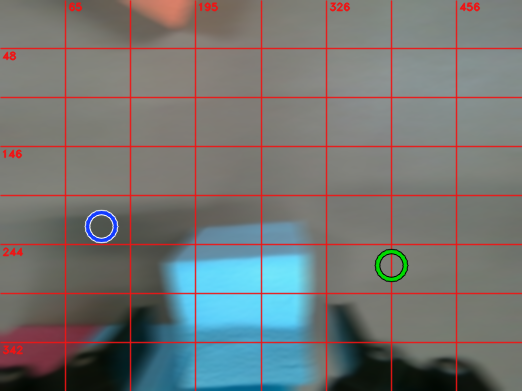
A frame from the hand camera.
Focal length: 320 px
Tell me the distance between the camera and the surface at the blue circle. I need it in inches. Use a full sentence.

The image puts the surface at the blue circle at a depth of 7.6 in.

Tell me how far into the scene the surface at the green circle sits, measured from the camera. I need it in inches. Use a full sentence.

The distance from the camera to the surface at the green circle comes out to 7.5 in.

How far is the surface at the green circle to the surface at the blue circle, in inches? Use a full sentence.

A straight line from the surface at the green circle to the surface at the blue circle would be 7.0 in long.

